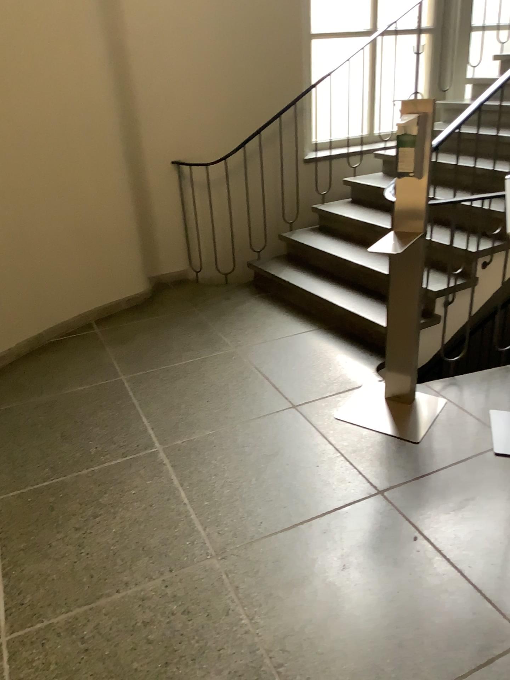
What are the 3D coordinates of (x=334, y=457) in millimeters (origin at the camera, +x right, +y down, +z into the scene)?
(340, 523, 2367)

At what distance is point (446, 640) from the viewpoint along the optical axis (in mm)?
1592

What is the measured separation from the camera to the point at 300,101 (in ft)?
14.9

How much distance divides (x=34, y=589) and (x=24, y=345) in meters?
1.91

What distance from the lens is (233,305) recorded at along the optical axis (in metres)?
4.00

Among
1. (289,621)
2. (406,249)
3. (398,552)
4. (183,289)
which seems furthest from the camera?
(183,289)

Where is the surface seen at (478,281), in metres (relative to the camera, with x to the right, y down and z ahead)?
(1.28, -0.29, 3.21)

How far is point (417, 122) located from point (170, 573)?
75.0 inches

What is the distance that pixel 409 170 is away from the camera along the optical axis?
2.29 metres

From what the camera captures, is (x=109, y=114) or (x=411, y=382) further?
(x=109, y=114)

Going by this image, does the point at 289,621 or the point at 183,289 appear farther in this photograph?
the point at 183,289

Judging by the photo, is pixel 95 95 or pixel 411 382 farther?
pixel 95 95

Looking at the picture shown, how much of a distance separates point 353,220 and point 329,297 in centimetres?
91

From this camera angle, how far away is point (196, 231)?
14.6 ft

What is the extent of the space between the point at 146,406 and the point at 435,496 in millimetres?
1427

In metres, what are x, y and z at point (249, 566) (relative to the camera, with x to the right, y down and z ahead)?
(-0.01, 0.77, 1.86)

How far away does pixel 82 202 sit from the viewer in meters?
3.60

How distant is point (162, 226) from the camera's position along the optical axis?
4.29m

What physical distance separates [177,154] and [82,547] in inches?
120

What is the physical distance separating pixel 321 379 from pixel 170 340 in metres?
1.06

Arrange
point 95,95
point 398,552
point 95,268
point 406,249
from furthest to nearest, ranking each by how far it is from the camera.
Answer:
point 95,268
point 95,95
point 406,249
point 398,552

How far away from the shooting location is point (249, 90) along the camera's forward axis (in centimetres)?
427

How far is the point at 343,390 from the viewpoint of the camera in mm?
2857
